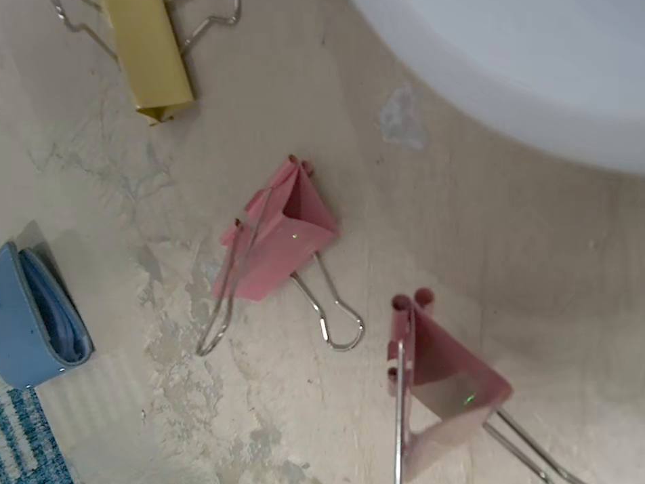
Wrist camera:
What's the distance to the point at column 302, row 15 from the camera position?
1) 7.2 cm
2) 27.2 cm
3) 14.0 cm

3

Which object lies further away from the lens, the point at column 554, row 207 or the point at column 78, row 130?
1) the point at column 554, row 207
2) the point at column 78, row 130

2

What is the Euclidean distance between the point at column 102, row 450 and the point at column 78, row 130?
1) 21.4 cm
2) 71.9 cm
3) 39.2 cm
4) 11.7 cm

1

